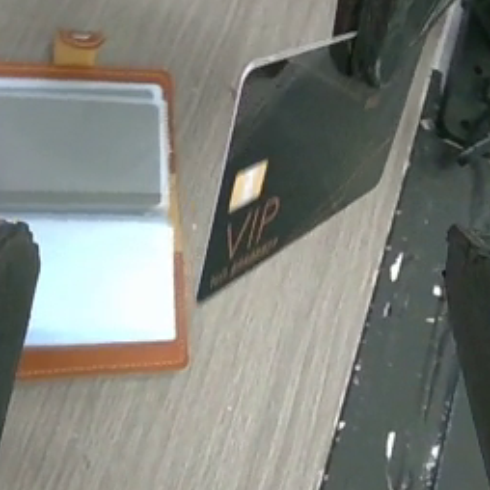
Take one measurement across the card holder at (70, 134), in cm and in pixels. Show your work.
Actual size: about 17.3 cm
Opposite edges: (60, 33), (85, 374)
Size in the image = sqrt((85 - 60)^2 + (374 - 33)^2) = 342 px
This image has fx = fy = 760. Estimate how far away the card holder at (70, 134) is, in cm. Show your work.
Distance from the camera = focal length * actual size / size in the image = 760 * 17.3 / 342 = 38.4 cm
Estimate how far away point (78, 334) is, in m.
0.35
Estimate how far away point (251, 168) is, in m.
0.15
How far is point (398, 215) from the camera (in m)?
0.44
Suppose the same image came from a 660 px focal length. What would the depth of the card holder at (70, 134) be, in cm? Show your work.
Distance from the camera = focal length * actual size / size in the image = 660 * 17.3 / 342 = 33.4 cm
